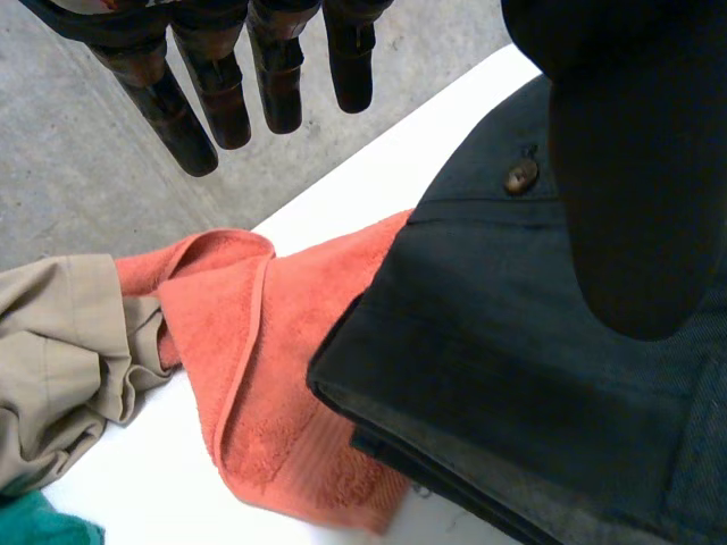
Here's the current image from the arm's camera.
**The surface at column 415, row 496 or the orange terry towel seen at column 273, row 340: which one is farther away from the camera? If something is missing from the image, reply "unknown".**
The orange terry towel seen at column 273, row 340.

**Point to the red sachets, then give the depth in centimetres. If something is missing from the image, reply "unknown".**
unknown

